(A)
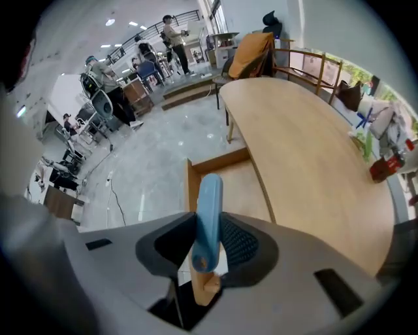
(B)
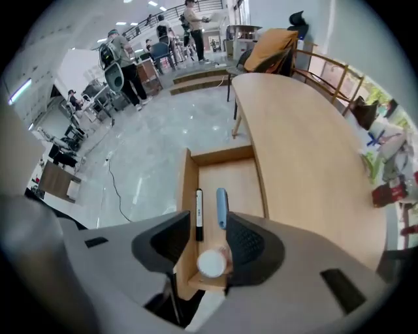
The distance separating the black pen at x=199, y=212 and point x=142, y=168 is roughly 801 millimetres.
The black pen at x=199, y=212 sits 270 millimetres from the camera.
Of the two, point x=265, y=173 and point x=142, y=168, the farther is point x=142, y=168.
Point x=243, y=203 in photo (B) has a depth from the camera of 256 millimetres.
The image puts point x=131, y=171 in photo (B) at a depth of 813 millimetres.
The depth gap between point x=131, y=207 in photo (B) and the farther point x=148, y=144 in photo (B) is 303 millimetres.
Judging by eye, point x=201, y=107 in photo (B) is 1102 millimetres from the camera.
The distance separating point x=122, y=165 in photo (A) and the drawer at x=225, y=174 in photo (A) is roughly 1436 millimetres.
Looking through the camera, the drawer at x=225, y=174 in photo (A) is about 335 millimetres away.
